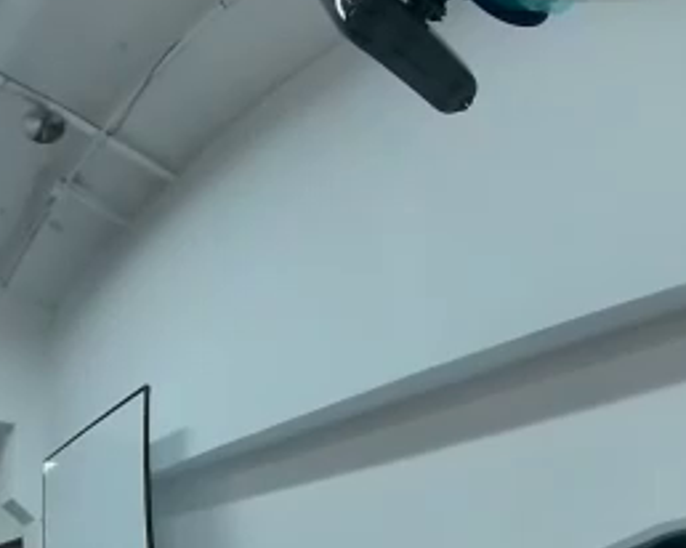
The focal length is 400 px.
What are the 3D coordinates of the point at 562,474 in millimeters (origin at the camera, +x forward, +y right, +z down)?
(724, 488, 414)

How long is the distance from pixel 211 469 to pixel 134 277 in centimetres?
113.9

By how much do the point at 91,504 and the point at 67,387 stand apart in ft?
3.854

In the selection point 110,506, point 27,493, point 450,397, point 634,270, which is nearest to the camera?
point 634,270

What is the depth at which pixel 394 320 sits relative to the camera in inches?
39.12

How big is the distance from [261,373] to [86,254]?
2117 millimetres

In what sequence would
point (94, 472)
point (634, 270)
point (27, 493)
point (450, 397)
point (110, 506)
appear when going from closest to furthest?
point (634, 270), point (450, 397), point (110, 506), point (94, 472), point (27, 493)

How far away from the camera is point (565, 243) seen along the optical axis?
2.767ft

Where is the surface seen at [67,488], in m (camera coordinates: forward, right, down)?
(1.443, -1.260, 0.832)

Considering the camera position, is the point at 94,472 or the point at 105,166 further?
the point at 105,166

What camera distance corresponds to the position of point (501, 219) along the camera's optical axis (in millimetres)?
963

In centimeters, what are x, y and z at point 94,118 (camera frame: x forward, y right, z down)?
(196.8, -121.4, -84.0)

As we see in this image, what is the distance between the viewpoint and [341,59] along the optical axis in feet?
5.773

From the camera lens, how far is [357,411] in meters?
1.045

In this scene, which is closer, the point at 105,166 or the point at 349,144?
the point at 349,144

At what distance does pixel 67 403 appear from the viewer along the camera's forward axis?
2.106 meters

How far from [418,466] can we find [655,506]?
1.886 feet

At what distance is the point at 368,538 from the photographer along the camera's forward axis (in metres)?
0.902

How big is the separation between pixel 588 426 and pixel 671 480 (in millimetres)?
216

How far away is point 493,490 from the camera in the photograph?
790 mm

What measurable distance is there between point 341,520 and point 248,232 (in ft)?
3.485

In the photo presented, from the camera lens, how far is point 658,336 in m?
0.753

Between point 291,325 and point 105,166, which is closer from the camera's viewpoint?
point 291,325
